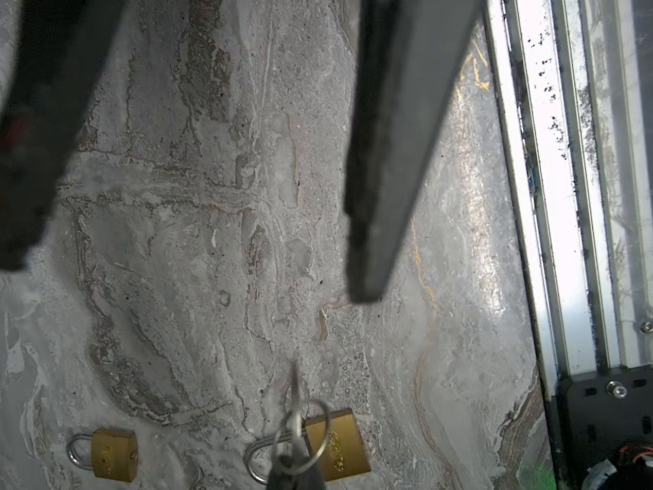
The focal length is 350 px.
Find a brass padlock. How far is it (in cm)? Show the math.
Location: (110, 464)
Edge pixels: (99, 477), (106, 428)
Size in pixels = √((106 − 99)² + (477 − 428)²) = 49 px
Real size ≈ 4.8 cm
Distance from the camera = focal length × real size ÷ size in pixels = 350 × 4.8 ÷ 49 = 34.3 cm
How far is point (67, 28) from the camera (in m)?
0.066
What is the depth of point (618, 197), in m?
0.257
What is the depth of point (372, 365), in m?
0.307
